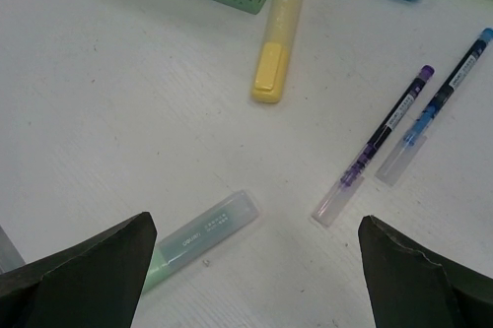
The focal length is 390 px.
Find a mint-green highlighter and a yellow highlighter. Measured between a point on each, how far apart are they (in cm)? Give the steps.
Mint-green highlighter: pixel (199, 239), depth ≈ 27.8 cm
Yellow highlighter: pixel (277, 38), depth ≈ 30.3 cm
Gap in the image plane ≈ 16.4 cm
Depth gap = 30.3 - 27.8 = 2.5 cm
Straight-line distance = sqrt(gap in the image plane^2 + depth gap^2) = sqrt(16.4^2 + 2.5^2) = 16.6 cm
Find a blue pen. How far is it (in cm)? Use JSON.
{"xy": [440, 101], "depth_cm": 27.8}
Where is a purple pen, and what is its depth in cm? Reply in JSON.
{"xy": [377, 142], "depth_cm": 27.7}
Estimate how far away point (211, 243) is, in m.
0.278
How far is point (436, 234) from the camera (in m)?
0.261
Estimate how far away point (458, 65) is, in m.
0.283
